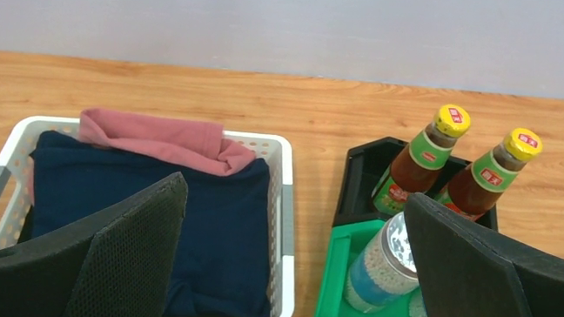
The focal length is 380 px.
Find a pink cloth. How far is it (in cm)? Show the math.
Location: (187, 143)
Endpoints: (81, 115), (254, 159)
Apparent size = sqrt((254 - 81)^2 + (159 - 115)^2) = 179 px
Actual size ≈ 18.8 cm
Depth = focal length * actual size / apparent size = 380 * 18.8 / 179 = 39.9 cm
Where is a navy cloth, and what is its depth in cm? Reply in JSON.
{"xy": [87, 177], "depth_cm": 38.9}
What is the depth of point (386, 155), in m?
0.50
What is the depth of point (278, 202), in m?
0.43
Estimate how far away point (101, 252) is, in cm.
8.4
